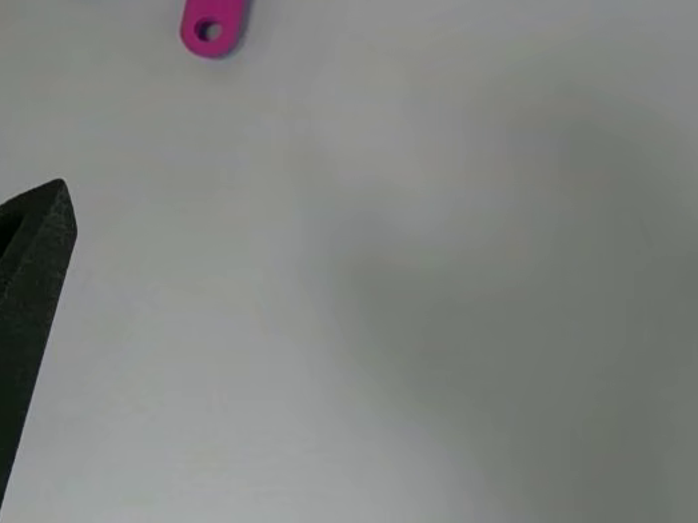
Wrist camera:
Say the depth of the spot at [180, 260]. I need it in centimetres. 29.8 cm.
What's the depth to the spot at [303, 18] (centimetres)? 31.4 cm.
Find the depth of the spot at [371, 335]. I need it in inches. 11.4 in.
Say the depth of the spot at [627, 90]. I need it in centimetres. 30.3 cm.
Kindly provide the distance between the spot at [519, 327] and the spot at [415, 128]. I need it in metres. 0.077 m.
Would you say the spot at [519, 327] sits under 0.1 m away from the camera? No.
